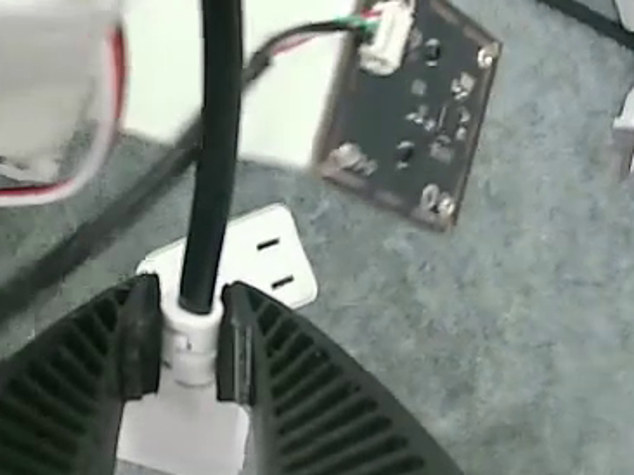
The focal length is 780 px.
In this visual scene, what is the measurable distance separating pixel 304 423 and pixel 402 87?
0.052m

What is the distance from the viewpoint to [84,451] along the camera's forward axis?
0.296ft

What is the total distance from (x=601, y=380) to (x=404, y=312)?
3.10 inches

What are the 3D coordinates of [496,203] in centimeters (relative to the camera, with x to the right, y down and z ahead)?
(6.2, -1.2, 27.7)

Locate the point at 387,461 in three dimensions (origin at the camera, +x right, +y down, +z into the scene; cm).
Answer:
(0.8, 2.5, 9.2)

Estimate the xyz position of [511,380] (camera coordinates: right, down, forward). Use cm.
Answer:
(6.7, 4.9, 28.3)

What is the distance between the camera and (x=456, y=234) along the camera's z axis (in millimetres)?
273

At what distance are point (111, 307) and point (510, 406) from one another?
0.659 ft

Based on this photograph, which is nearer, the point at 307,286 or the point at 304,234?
the point at 307,286

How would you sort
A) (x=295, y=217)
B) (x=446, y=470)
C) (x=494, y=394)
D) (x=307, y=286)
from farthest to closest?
(x=494, y=394) > (x=295, y=217) > (x=307, y=286) > (x=446, y=470)

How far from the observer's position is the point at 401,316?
0.884ft

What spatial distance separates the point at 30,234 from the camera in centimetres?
23.2

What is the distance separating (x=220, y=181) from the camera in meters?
0.114

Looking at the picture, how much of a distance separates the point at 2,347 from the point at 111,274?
39 mm

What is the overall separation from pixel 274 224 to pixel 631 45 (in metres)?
0.150

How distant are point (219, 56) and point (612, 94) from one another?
8.40 inches

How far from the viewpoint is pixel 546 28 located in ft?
0.910

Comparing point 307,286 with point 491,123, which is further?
point 491,123

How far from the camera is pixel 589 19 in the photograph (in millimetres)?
279

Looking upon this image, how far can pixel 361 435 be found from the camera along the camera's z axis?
0.096 m

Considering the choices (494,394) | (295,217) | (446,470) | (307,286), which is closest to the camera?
(446,470)

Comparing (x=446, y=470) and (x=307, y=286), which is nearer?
(x=446, y=470)

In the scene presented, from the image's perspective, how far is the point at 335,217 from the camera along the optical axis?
260 mm
